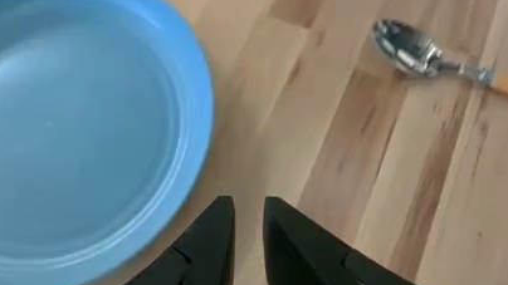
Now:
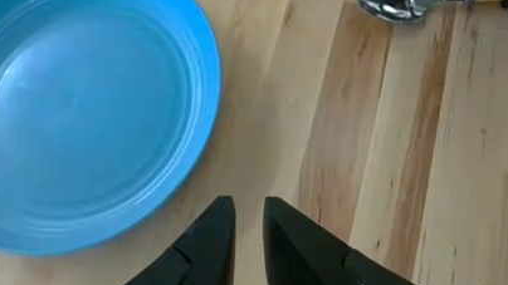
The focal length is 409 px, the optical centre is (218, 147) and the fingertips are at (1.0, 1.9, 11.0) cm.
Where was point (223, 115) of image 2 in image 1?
[211, 161]
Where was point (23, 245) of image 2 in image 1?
out of view
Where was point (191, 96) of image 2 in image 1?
[179, 137]
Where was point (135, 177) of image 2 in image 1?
[109, 219]
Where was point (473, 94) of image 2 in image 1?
[474, 194]
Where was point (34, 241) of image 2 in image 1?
out of view
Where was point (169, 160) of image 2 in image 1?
[147, 203]
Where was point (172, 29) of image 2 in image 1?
[168, 64]
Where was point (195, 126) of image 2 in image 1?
[179, 169]
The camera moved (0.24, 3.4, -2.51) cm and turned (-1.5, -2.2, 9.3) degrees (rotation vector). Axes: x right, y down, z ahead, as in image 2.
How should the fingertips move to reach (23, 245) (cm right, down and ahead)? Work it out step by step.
Match in image 1: out of view, so can't triangulate
Estimated depth ≈ 28.1 cm
Right of the camera = (x − centre x) × depth / focal length = (23 − 218) × 28.1 / 409 = -13.4 cm
Down from the camera = (y − centre y) × depth / focal length = (245 − 147) × 28.1 / 409 = 6.7 cm
Offset = (right, down, depth) − fingertips = (-13.4, 6.7, 28.1) − (1.0, 1.9, 11.0) = (-14.4, 4.8, 17.1) cm
Would closing now pinch that exact spot? no
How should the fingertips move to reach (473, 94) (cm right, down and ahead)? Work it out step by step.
Match in image 1: (474, 194)
Lens distortion: small
With the camera's turn undone = (474, 194) rotated by (1.5, 2.2, -9.3) degrees = (499, 140)
Shift in y = 140 − 94 = 46 px
Pixels from centre = 140 − 147 = -7 px
Depth = (focal length × move down − pixels from centre × move ahead) / shift = (409 × 3.4 − (-7) × (-2.51)) / 46 = (1390.6 − 17.57) / 46 = 1373.03 / 46 = 29.8 cm
Right of the camera ≈ 18.8 cm
Down from the camera ≈ -3.9 cm
Offset = (right, down, depth) − fingertips = (18.8, -3.9, 29.8) − (1.0, 1.9, 11.0) = (17.8, -5.8, 18.8) cm
Would closing now pinch that exact spot? no
